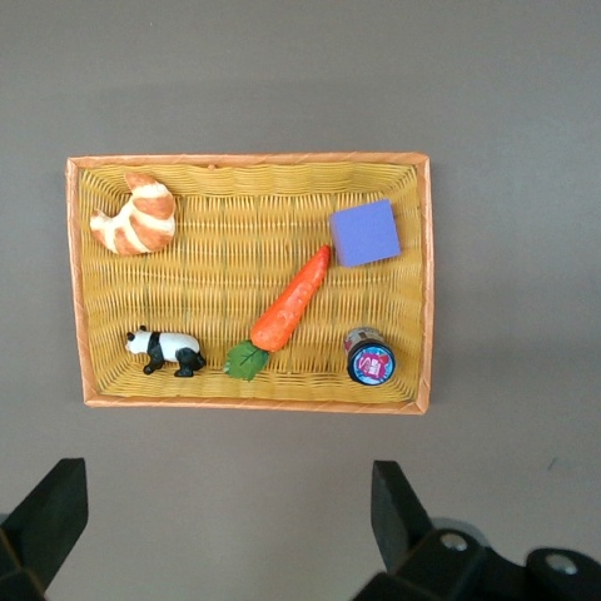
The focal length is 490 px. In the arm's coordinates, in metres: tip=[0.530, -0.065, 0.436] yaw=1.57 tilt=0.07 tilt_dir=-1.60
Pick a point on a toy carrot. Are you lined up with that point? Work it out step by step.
Toy carrot: pixel (273, 328)
Where the gripper would land: (275, 330)
Gap right in the image ≈ -0.002 m
Gap up in the image ≈ 0.001 m
Image right, in the arm's axes = (cos(yaw), sin(yaw)) = (cos(1.57), sin(1.57)) = (0.001, 1.000)
Image up, in the arm's axes = (-sin(yaw), cos(yaw)) = (-1.000, 0.001)
Move = gap right · image right + gap up · image up = -0.002 · (0.001, 1.000) + 0.001 · (-1.000, 0.001) = (-0.001, -0.002) m
Goal = tip + move = (0.530, -0.065) + (-0.001, -0.002) = (0.529, -0.067) m
Length of the move = √((-0.001)² + (-0.002)²) = 0.002 m
Lined up (within 0.02 m)? 0.002 < 0.02, so yes
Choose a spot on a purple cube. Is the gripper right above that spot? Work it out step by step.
Purple cube: pixel (364, 232)
Where the gripper would land: (275, 330)
Gap right in the image ≈ 0.097 m
Gap up in the image ≈ 0.107 m
Image right, in the arm's axes = (cos(yaw), sin(yaw)) = (cos(1.57), sin(1.57)) = (0.001, 1.000)
Image up, in the arm's axes = (-sin(yaw), cos(yaw)) = (-1.000, 0.001)
Move = gap right · image right + gap up · image up = 0.097 · (0.001, 1.000) + 0.107 · (-1.000, 0.001) = (-0.107, 0.097) m
Goal = tip + move = (0.530, -0.065) + (-0.107, 0.097) = (0.423, 0.032) m
Length of the move = √((-0.107)² + 0.097²) = 0.144 m
Lined up (within 0.02 m)? 0.144 ≥ 0.02, so no
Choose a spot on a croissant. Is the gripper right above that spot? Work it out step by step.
Croissant: pixel (143, 228)
Where the gripper would land: (275, 330)
Gap right in the image ≈ -0.147 m
Gap up in the image ≈ 0.118 m
Image right, in the arm's axes = (cos(yaw), sin(yaw)) = (cos(1.57), sin(1.57)) = (0.001, 1.000)
Image up, in the arm's axes = (-sin(yaw), cos(yaw)) = (-1.000, 0.001)
Move = gap right · image right + gap up · image up = -0.147 · (0.001, 1.000) + 0.118 · (-1.000, 0.001) = (-0.118, -0.147) m
Goal = tip + move = (0.530, -0.065) + (-0.118, -0.147) = (0.412, -0.212) m
Length of the move = √((-0.118)² + (-0.147)²) = 0.189 m
Lined up (within 0.02 m)? 0.189 ≥ 0.02, so no
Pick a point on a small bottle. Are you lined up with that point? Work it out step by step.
Small bottle: pixel (371, 359)
Where the gripper would land: (275, 330)
Gap right in the image ≈ 0.101 m
Gap up in the image ≈ -0.027 m
Image right, in the arm's axes = (cos(yaw), sin(yaw)) = (cos(1.57), sin(1.57)) = (0.001, 1.000)
Image up, in the arm's axes = (-sin(yaw), cos(yaw)) = (-1.000, 0.001)
Move = gap right · image right + gap up · image up = 0.101 · (0.001, 1.000) + (-0.027) · (-1.000, 0.001) = (0.027, 0.101) m
Goal = tip + move = (0.530, -0.065) + (0.027, 0.101) = (0.557, 0.036) m
Length of the move = √(0.027² + 0.101²) = 0.105 m
Lined up (within 0.02 m)? 0.105 ≥ 0.02, so no
